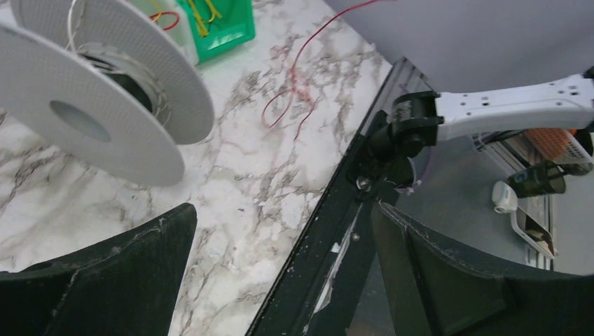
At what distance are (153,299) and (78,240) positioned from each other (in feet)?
0.957

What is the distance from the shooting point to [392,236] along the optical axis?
11.9 cm

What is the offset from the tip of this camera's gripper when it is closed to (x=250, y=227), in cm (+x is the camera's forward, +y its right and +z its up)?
(27.2, -6.1, -5.9)

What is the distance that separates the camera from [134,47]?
0.849 ft

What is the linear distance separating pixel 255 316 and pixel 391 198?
32.0cm

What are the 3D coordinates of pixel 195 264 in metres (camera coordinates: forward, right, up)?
(0.371, -0.129, -0.115)

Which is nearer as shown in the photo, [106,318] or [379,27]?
[106,318]

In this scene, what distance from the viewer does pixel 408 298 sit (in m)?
0.103

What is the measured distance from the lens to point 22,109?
286mm

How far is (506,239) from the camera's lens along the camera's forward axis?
2.278 ft

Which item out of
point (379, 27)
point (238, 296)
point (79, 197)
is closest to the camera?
point (79, 197)

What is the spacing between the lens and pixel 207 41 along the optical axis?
1.445 feet

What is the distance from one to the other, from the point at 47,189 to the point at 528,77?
872 mm

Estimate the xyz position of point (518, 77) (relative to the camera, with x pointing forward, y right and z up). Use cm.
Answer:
(66.6, 48.6, 20.9)

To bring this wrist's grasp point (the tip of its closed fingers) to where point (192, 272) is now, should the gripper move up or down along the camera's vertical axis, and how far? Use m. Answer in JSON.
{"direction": "down", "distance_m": 0.104}

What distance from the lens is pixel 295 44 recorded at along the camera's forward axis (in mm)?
593

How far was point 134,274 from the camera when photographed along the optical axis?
0.091 m

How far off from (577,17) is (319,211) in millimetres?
589

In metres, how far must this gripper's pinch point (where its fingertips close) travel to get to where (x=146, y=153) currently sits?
0.187

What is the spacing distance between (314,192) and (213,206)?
0.163 meters

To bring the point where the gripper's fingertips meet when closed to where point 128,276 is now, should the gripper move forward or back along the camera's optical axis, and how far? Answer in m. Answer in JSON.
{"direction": "back", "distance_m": 0.061}

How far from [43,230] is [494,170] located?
899 mm

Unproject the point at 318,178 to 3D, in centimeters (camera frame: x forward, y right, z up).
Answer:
(50.7, 3.1, -1.2)

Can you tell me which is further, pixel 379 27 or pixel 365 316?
pixel 379 27

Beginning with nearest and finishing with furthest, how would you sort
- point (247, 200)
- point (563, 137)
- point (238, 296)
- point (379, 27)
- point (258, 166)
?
point (238, 296)
point (247, 200)
point (258, 166)
point (379, 27)
point (563, 137)

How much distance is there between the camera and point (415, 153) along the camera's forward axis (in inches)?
19.56
